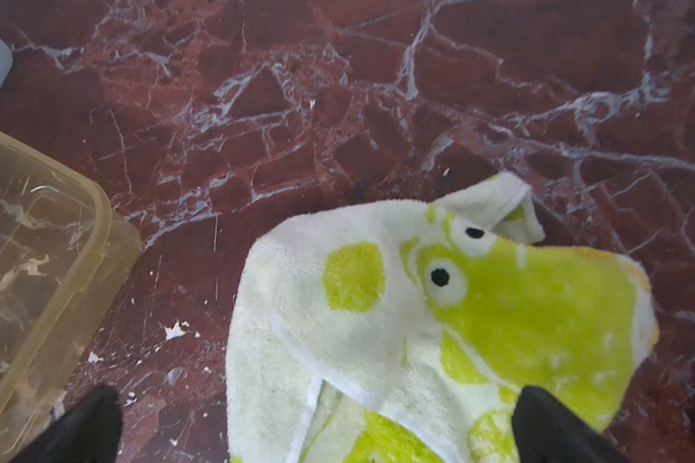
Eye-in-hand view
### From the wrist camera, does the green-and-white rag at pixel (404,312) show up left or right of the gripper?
Right

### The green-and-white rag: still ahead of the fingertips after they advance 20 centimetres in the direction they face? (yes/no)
No

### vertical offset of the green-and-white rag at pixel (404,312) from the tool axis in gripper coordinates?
Down by 4.8 centimetres

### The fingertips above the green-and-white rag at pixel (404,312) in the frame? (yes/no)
No

